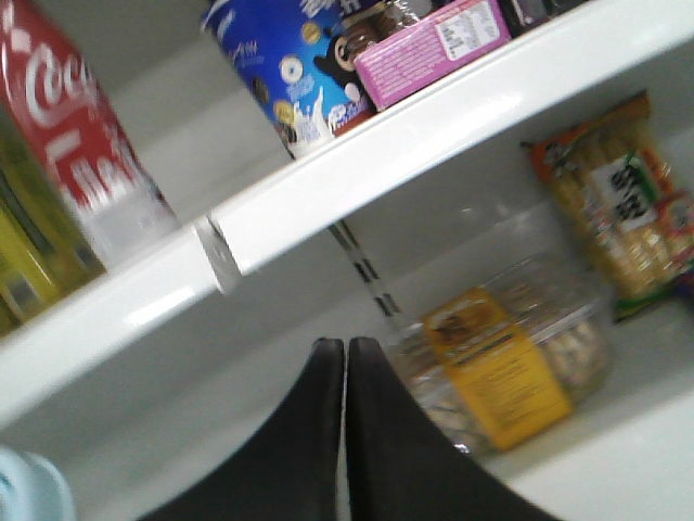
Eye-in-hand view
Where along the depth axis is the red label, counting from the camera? 11.7 in
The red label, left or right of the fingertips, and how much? 6.2 in to the left
